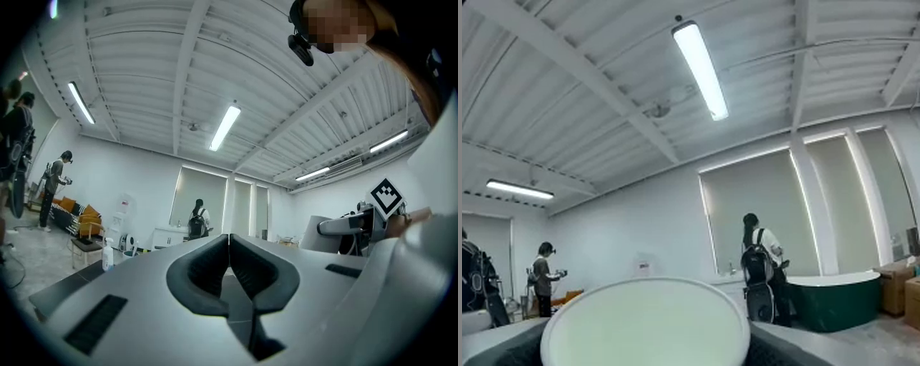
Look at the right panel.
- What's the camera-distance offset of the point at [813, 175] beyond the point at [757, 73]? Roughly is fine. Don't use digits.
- Ninety-seven centimetres.
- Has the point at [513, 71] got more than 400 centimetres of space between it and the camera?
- Nope.
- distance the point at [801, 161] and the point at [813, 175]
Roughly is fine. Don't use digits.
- Thirty-five centimetres.
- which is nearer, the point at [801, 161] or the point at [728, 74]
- The point at [728, 74].
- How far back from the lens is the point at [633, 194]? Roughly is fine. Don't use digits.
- Four hundred sixty-five centimetres.
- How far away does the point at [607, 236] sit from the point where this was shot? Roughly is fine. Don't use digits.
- Four hundred fifty-one centimetres.
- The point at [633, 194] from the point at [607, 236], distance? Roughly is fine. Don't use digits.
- One hundred thirty-one centimetres.
